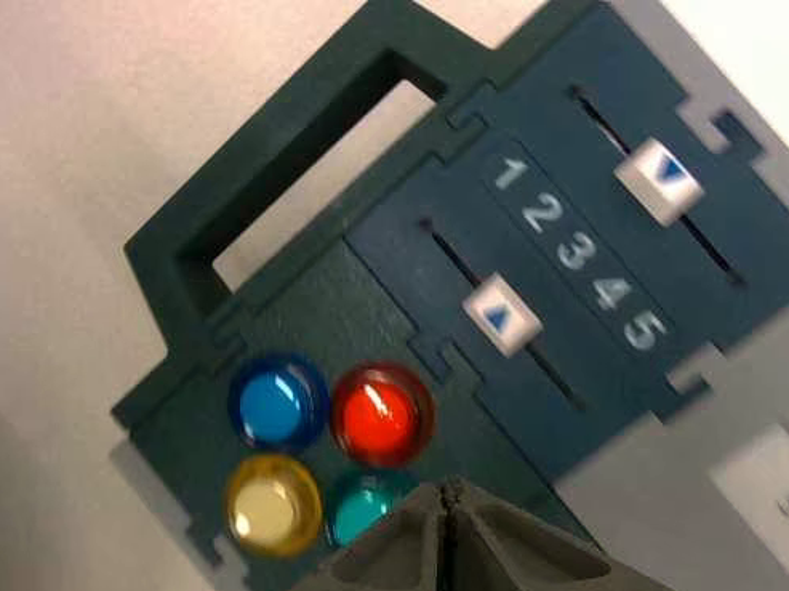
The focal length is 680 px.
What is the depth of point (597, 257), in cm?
19.7
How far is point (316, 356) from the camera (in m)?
0.216
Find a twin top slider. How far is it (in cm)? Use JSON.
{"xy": [661, 180], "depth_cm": 18.0}
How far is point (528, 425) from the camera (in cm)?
20.6
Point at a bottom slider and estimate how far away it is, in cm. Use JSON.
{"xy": [504, 314], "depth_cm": 19.7}
